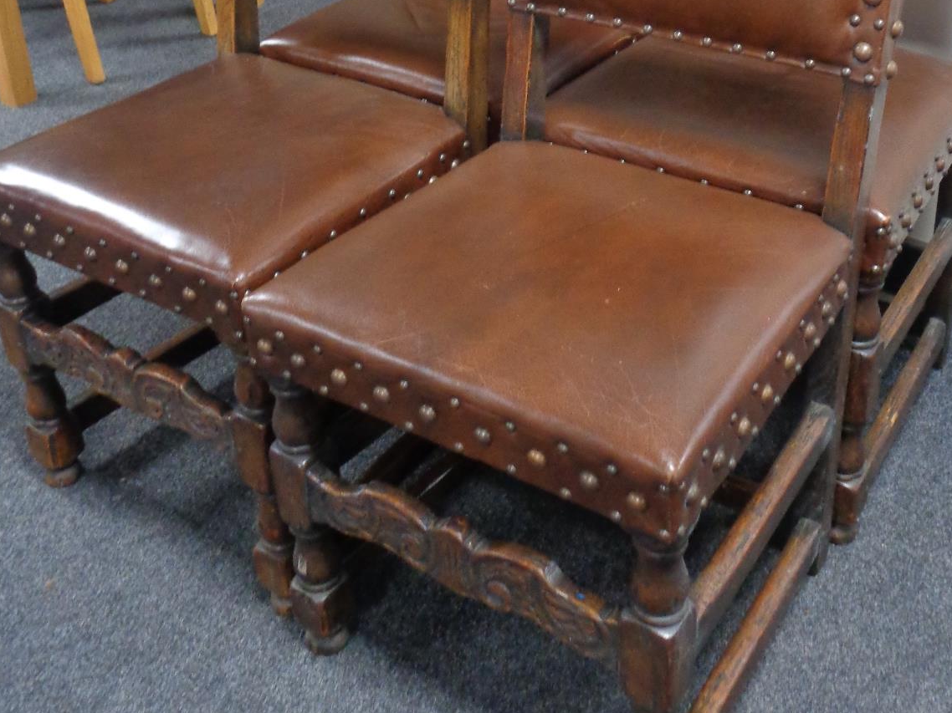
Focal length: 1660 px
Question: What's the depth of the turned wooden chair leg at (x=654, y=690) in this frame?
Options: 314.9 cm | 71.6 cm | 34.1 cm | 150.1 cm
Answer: 150.1 cm

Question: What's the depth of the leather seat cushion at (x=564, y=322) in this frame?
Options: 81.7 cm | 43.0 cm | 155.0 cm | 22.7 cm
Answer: 155.0 cm

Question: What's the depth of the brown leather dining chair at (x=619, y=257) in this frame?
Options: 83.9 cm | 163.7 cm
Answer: 163.7 cm

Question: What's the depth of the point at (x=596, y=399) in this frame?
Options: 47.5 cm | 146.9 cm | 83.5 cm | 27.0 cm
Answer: 146.9 cm

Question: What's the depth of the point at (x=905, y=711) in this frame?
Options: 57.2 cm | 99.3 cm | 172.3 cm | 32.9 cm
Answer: 172.3 cm

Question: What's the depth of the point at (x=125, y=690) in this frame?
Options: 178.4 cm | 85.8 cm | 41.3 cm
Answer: 178.4 cm

